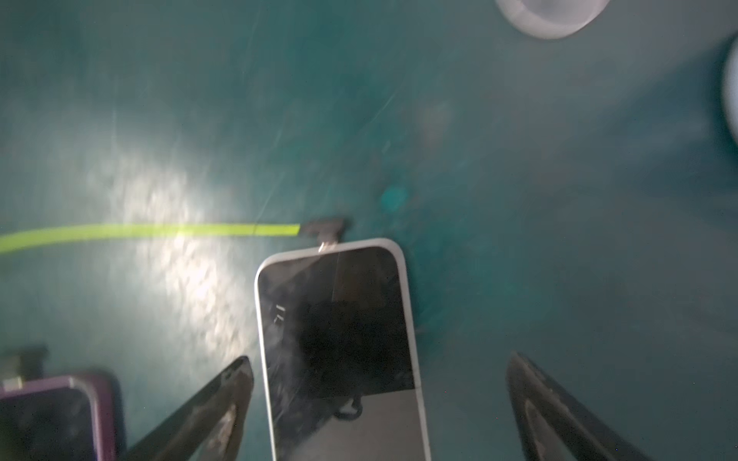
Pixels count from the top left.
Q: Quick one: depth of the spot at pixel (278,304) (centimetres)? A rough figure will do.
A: 14 cm
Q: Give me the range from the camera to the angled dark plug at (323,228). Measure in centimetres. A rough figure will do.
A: 14 cm
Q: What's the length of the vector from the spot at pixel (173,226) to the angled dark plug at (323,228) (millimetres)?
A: 78 mm
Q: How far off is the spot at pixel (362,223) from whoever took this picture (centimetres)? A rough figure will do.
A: 15 cm
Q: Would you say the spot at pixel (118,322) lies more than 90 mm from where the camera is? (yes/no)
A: yes
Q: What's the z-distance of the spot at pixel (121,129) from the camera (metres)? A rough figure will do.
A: 0.14 m
